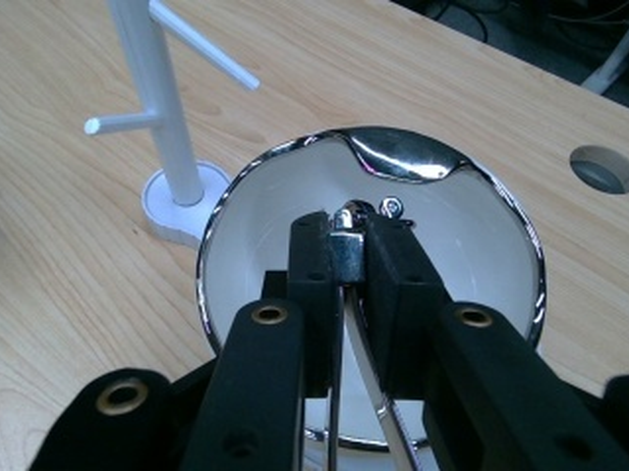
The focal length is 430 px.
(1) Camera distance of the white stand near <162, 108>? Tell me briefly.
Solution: The camera is 20.9 cm from the white stand near <162, 108>.
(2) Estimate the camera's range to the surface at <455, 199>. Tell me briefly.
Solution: 16.8 cm from the camera.
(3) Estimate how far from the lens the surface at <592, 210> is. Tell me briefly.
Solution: The depth is 29.8 cm.
